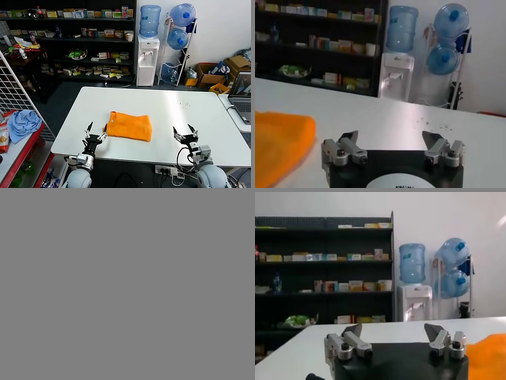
[request] Where along the depth axis is the surface at (255, 332), counting from the camera? Answer in a sentence.
[reply] I'd say 5.4 ft.
[request] What distance separates the white table at pixel (299, 350) from the camera? Answer in a sentence.
[reply] Its depth is about 1.4 ft.
[request] Is the surface at (503, 220) further back in the scene than the surface at (392, 215)? Yes or no?
[reply] Yes
[request] Camera-to-surface at (504, 249) range? Tell me briefly.
[reply] 6.5 ft from the camera.
[request] Checking: how far is the surface at (323, 271) from my camera right now? Answer in a sentence.
[reply] It's 6.2 ft away.
